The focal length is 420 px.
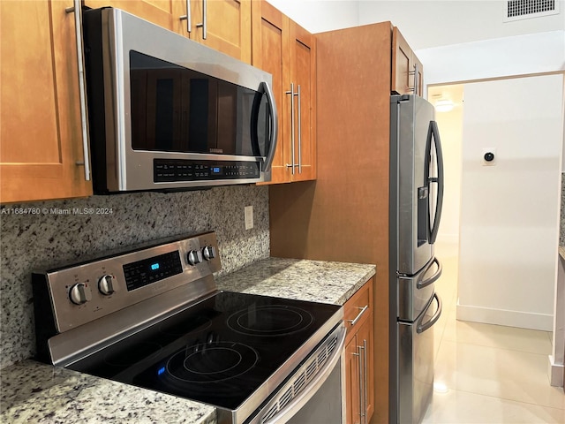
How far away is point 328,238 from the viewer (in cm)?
228

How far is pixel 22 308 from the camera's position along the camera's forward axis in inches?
45.0

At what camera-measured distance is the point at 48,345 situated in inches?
44.5

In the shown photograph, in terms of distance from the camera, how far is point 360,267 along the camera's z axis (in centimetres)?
215

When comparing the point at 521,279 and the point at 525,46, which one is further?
the point at 521,279

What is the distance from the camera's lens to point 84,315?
1.19 m

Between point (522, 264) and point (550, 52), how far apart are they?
6.07 ft

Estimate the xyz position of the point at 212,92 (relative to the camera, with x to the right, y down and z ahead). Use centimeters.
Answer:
(-21, -36, 128)

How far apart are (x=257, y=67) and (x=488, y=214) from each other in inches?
114

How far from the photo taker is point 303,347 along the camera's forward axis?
4.16 ft

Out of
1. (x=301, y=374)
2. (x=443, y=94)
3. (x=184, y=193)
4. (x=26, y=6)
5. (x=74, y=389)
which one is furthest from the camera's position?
(x=443, y=94)

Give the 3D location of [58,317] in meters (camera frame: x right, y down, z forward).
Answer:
(-0.59, 0.28, 1.12)

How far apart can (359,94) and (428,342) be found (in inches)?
58.3

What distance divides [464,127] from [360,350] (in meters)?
2.58

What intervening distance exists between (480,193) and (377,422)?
92.1 inches

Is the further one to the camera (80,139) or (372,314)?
(372,314)

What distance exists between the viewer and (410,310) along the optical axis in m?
2.12

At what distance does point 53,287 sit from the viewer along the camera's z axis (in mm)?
1120

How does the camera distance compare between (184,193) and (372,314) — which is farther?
(372,314)

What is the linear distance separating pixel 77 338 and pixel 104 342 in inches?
3.9

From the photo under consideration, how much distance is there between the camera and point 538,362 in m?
3.09

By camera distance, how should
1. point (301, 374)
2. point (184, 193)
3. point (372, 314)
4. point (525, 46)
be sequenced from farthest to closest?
point (525, 46) > point (372, 314) > point (184, 193) > point (301, 374)

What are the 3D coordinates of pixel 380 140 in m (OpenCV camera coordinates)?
(0.49, -0.36, 2.10)
